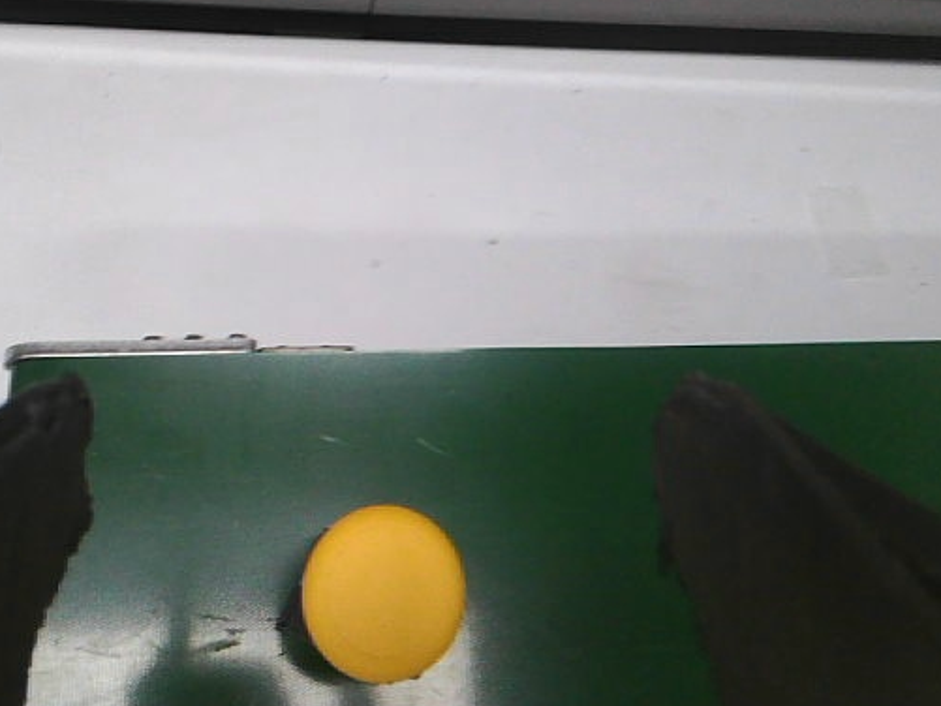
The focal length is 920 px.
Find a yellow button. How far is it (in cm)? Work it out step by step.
Pixel: (385, 583)
Edges: (303, 594), (464, 594)
Span in the image = 464 − 303 = 161 px
Actual span ≈ 4.1 cm
Depth = focal length × actual span ÷ span in the image = 920 × 4.1 ÷ 161 = 23.4 cm
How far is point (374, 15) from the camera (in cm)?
45.0
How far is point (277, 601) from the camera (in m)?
0.274
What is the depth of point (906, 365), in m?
0.331
